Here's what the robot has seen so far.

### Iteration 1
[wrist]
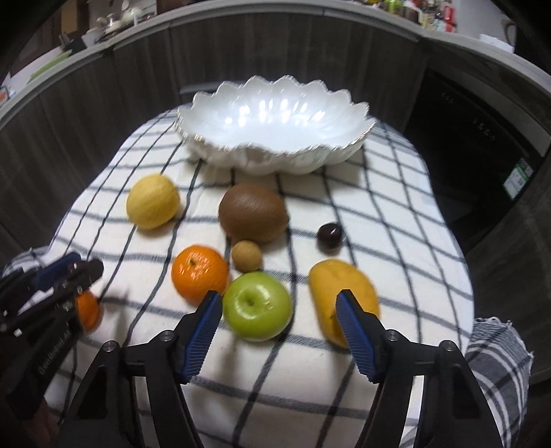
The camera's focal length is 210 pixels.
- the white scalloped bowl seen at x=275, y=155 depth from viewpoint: 19.1 centimetres
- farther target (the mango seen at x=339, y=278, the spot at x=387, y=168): the spot at x=387, y=168
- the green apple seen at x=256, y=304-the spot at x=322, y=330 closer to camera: the green apple seen at x=256, y=304

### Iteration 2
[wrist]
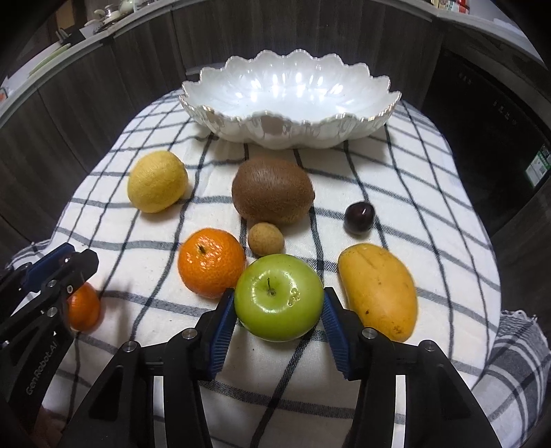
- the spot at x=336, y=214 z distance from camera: 18.4 centimetres

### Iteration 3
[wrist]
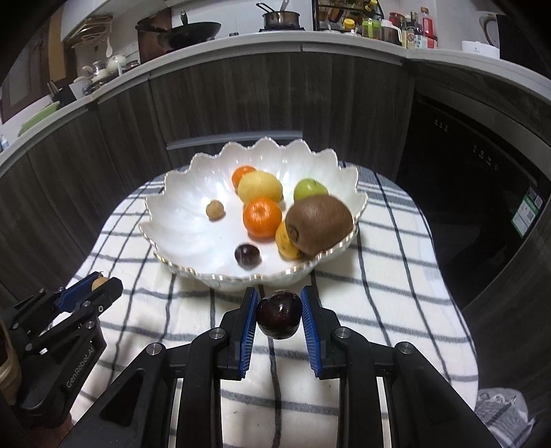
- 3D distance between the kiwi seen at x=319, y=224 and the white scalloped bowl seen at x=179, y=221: 20.7 centimetres
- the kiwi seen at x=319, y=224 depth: 17.7 centimetres
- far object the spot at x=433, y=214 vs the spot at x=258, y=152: the spot at x=433, y=214
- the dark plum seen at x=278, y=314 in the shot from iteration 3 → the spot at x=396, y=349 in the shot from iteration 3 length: 5.9 centimetres
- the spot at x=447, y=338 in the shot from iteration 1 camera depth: 14.4 centimetres
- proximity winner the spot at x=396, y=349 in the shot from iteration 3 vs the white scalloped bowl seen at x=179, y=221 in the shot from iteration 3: the spot at x=396, y=349 in the shot from iteration 3
